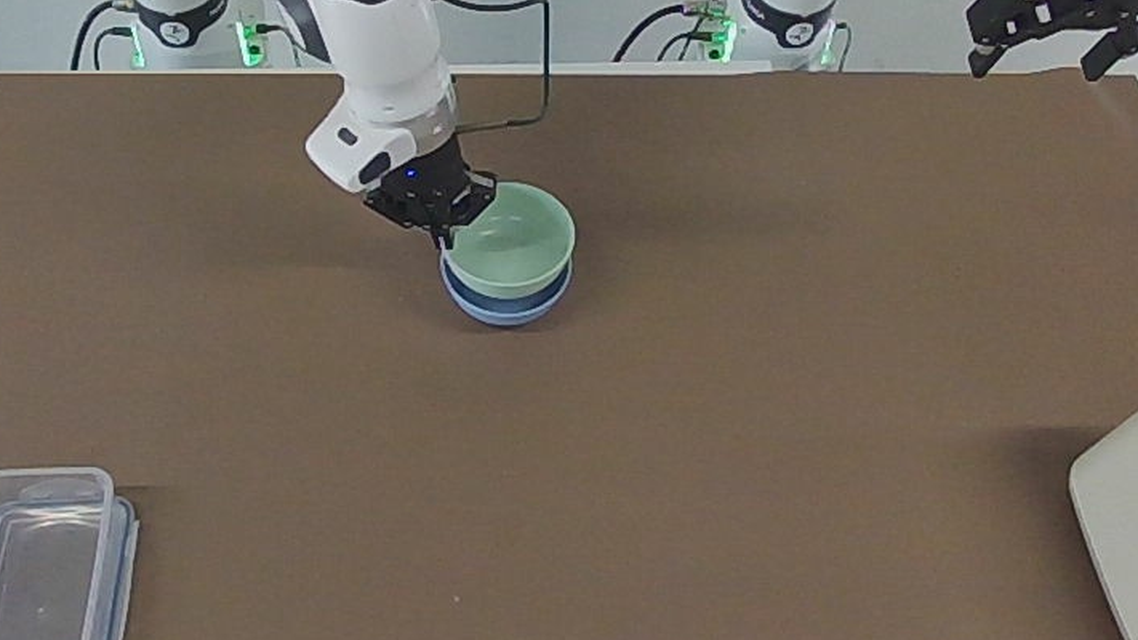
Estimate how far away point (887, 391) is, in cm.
98.9
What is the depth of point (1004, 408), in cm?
98.5
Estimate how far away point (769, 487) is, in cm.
93.2
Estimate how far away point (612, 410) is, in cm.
97.3
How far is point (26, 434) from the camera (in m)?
0.947
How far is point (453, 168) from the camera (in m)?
0.880
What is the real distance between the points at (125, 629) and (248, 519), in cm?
13.5
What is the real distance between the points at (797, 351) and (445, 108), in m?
0.468
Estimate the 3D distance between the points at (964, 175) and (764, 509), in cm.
51.3
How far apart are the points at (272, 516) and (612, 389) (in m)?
0.350
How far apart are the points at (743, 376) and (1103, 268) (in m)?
0.445
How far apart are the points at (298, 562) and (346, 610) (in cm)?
6.2
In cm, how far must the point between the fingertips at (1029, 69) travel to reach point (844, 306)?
35.1
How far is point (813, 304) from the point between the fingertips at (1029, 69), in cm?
35.6
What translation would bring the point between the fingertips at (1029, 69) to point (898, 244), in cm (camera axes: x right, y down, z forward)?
3.9, 12.9, 33.8
